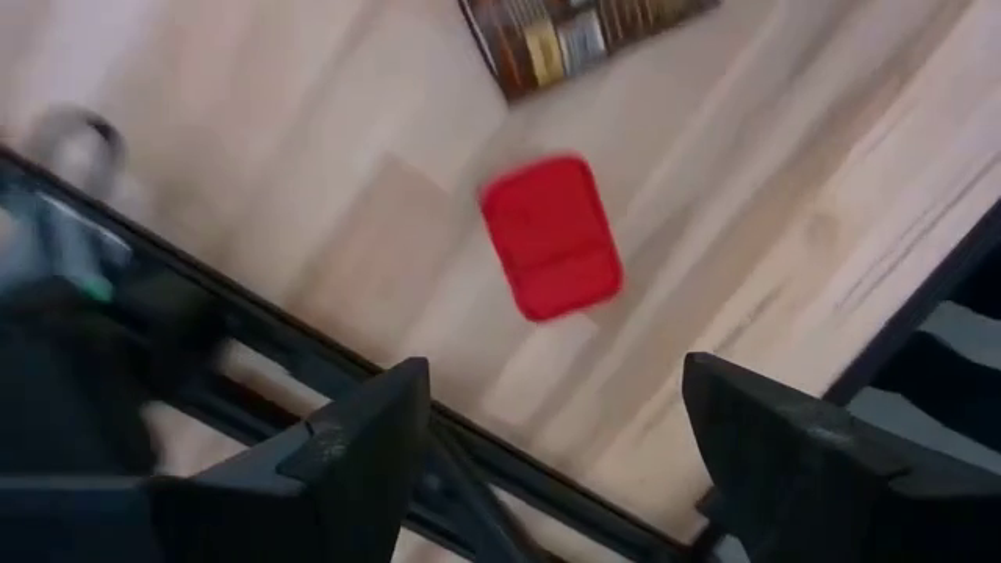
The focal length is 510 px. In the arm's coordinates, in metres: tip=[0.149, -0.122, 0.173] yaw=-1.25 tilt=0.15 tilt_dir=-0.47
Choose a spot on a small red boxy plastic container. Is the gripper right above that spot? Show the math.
Small red boxy plastic container: at (549, 235)
Going straight down, the gripper lands at: (502, 270)
Error right in the picture ≈ 0.020 m
Error up in the picture ≈ 0.015 m
Picture right, in the arm's axes = (cos(yaw), sin(yaw)) = (cos(-1.25), sin(-1.25)) = (0.315, -0.949)
Picture up, in the arm's axes = (-sin(yaw), cos(yaw)) = (0.949, 0.315)
Move = error right × picture right + error up × picture up = 0.020 × (0.315, -0.949) + 0.015 × (0.949, 0.315) = (0.021, -0.014) m
Target = tip + move = (0.149, -0.122) + (0.021, -0.014) = (0.170, -0.136) m
Distance to move = √(0.021² + (-0.014)²) = 0.025 m
Lined up (within 0.02 m)? 0.025 ≥ 0.02, so no
